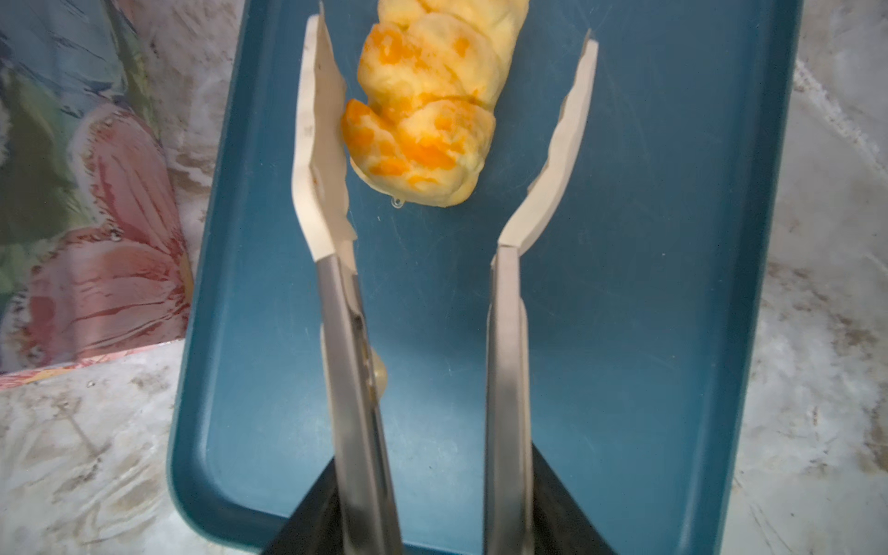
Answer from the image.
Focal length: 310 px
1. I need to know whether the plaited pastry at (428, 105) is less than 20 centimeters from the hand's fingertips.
yes
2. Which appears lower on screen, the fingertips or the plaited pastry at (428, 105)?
the fingertips
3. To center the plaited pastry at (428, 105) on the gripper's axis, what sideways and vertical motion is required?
left 0.2 centimeters / up 8.8 centimeters
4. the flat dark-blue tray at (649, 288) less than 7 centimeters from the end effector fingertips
no
